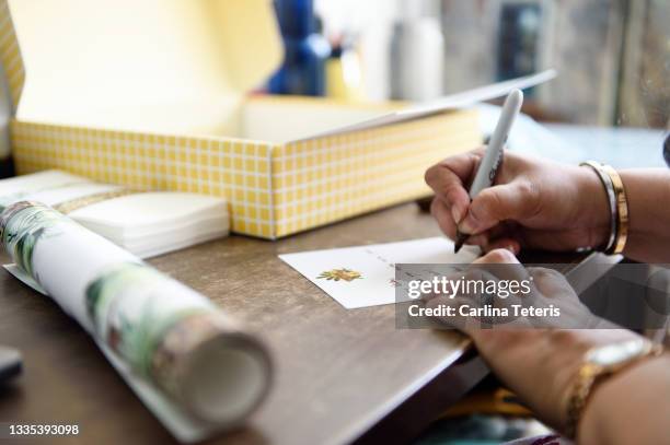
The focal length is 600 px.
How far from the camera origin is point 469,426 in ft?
3.25

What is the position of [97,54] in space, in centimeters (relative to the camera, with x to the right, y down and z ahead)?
(-43, -30, 108)

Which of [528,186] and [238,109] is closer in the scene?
[528,186]

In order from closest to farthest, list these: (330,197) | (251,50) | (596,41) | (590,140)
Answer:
(330,197) → (251,50) → (590,140) → (596,41)

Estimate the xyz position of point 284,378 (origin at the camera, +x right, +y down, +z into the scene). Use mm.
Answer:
(-34, 106, 404)

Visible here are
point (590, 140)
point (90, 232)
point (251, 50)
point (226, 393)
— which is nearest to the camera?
point (226, 393)

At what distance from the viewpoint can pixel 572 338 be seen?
44 cm

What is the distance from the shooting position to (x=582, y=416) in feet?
1.29

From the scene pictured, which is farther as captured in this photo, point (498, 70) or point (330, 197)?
point (498, 70)

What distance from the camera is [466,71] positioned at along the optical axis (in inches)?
88.7

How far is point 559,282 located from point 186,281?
360 mm

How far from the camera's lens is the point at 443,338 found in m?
0.47

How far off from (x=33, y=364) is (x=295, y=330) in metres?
0.19

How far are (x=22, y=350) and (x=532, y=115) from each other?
1.85 meters

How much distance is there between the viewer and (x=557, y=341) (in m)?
0.44

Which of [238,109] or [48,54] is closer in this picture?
[48,54]

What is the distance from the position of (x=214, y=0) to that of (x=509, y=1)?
1.23 m

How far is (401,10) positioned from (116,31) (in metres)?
1.50

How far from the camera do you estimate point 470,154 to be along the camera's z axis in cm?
74

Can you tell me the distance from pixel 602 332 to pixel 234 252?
405 mm

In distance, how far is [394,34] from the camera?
2008mm

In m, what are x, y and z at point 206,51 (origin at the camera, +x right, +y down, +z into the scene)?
(-0.28, -0.37, 1.31)

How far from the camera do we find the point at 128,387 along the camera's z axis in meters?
0.40
